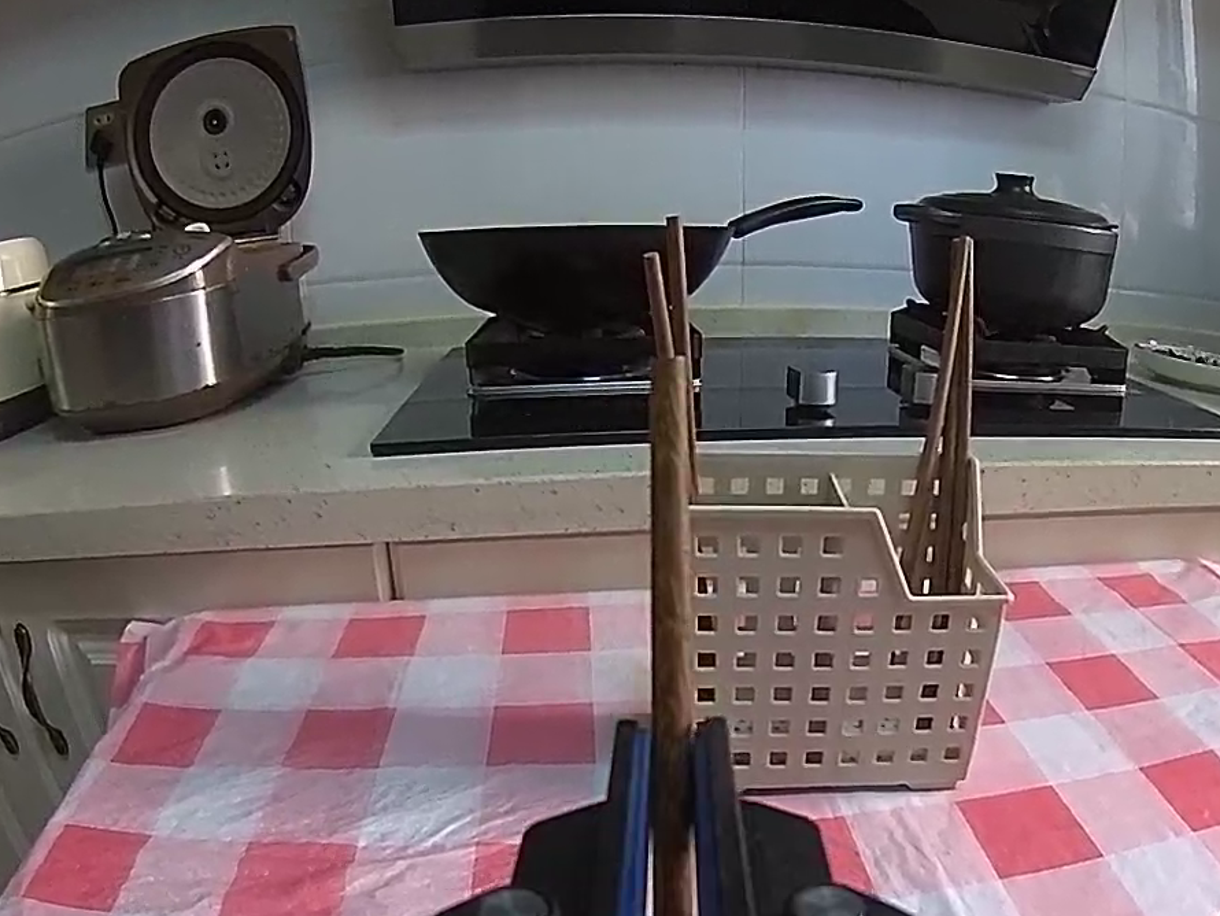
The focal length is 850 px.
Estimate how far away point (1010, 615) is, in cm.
55.9
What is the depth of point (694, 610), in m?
0.352
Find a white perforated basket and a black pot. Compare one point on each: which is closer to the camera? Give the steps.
White perforated basket: at (847, 680), depth: about 36.3 cm
Black pot: at (1045, 254), depth: about 73.3 cm
Comparison: 36.3 < 73.3
Closer to the camera: white perforated basket
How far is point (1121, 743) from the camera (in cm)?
41.1
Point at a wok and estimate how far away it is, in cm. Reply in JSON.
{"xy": [542, 279], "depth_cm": 71.0}
